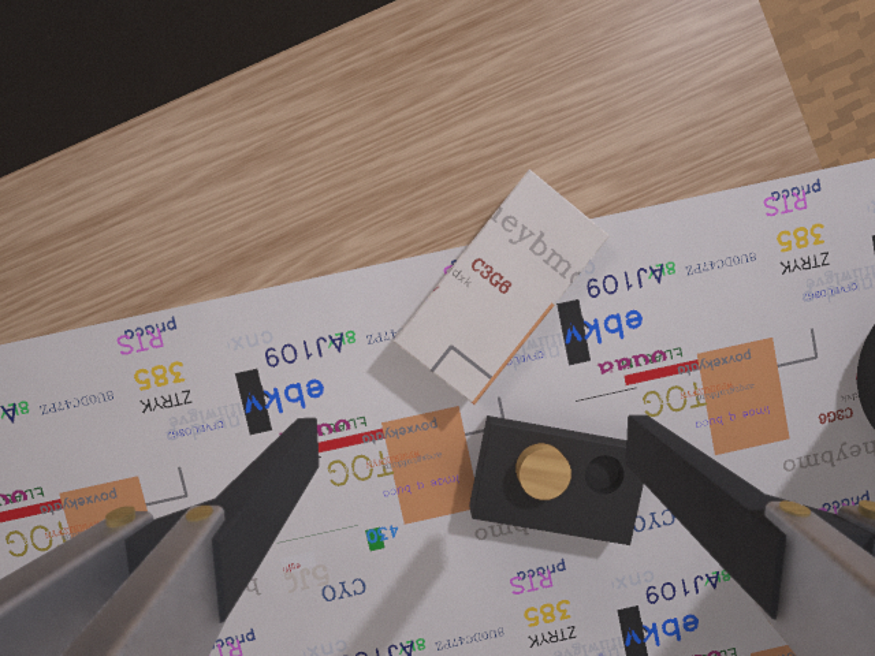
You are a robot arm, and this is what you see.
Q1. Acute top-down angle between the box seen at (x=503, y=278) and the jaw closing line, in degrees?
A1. 51 deg

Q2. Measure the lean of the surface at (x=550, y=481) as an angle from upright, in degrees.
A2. 90 deg

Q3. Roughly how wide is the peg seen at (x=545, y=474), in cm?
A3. 2.4 centimeters

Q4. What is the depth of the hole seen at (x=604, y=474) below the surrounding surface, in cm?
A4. 0.6 centimeters

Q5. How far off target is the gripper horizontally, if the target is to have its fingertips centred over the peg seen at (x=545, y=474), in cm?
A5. 5.1 centimeters

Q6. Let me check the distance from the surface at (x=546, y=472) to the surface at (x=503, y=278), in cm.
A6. 9.1 centimeters

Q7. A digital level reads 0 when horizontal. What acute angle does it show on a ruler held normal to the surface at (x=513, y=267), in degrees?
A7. 90 deg

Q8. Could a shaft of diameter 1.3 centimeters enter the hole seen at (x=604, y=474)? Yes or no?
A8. yes

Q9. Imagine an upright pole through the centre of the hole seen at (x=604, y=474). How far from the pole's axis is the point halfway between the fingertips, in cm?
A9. 7.9 centimeters

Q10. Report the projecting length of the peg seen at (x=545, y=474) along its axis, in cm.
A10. 0.8 centimeters

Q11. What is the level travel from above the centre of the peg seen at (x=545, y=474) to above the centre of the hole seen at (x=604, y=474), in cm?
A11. 3.1 centimeters

